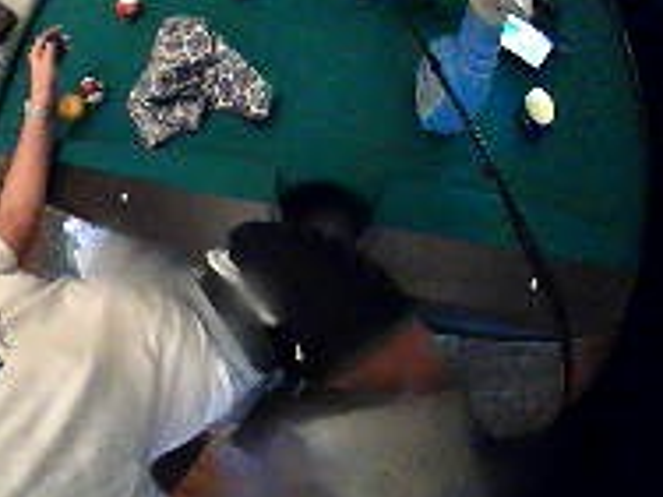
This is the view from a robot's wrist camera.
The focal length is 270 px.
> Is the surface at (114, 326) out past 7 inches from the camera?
yes
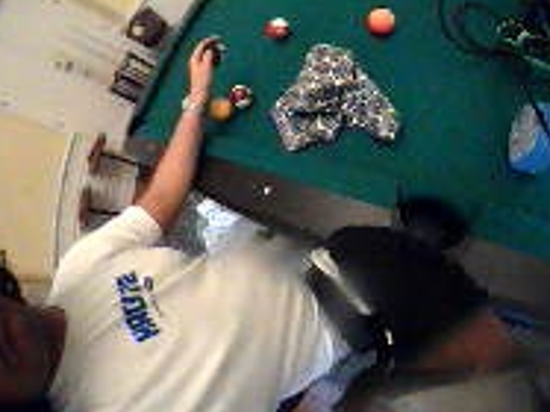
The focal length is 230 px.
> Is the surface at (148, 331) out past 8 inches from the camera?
yes
